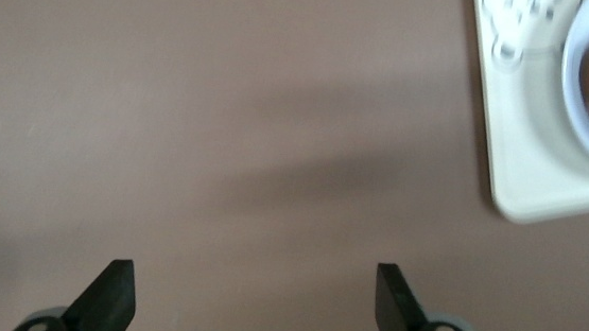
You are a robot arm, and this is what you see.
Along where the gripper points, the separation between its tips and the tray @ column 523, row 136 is 26.8 cm.
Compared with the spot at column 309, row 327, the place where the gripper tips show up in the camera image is higher.
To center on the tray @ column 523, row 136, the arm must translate right.
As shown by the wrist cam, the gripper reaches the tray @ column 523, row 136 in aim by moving up.
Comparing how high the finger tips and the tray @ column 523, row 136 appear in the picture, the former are lower.
